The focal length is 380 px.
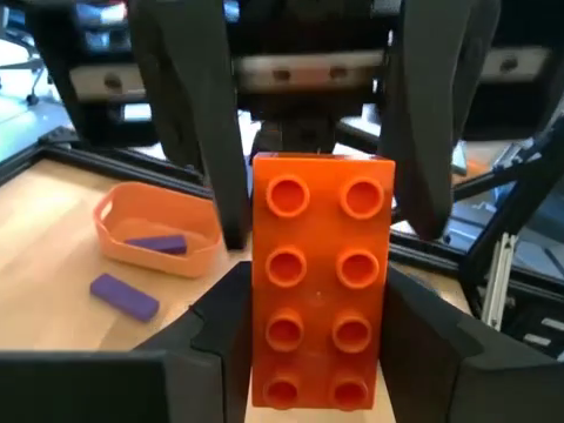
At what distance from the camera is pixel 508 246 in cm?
58.9

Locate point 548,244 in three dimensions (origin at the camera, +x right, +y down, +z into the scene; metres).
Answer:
(1.329, 0.167, 1.876)

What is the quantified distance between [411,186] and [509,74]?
0.085 m

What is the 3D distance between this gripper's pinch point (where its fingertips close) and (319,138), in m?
0.079

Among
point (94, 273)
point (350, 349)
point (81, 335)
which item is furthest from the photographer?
point (94, 273)

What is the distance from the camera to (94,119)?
0.153m

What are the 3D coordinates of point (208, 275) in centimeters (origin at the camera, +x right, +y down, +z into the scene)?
(-9.7, 8.5, 50.2)

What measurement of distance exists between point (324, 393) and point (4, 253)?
0.486 m

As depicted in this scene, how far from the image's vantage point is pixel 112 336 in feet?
1.297

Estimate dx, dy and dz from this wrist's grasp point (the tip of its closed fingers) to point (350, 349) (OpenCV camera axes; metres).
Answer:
(0.006, 0.012, -0.022)

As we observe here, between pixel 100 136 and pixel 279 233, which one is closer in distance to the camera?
pixel 279 233

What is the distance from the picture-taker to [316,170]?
0.086m

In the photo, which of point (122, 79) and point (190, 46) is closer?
point (190, 46)

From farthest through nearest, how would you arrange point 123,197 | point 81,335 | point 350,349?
1. point 123,197
2. point 81,335
3. point 350,349

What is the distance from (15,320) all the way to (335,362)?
412 millimetres

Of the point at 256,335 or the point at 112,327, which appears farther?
the point at 112,327

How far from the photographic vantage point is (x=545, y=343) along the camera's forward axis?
675mm

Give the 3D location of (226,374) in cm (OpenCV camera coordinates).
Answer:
(-0.9, 2.7, 6.2)

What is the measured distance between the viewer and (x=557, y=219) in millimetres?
1809

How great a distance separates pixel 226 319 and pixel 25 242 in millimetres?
499

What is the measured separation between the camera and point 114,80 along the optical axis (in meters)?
0.145

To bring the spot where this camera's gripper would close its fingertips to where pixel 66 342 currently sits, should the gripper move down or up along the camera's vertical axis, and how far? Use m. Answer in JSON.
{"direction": "down", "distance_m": 0.111}

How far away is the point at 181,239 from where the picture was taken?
1.691 feet

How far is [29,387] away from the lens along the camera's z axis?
35 millimetres

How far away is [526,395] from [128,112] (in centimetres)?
16.0

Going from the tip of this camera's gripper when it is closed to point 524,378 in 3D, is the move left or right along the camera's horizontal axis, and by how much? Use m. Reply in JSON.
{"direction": "right", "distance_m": 0.019}

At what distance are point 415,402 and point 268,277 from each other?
0.039 metres
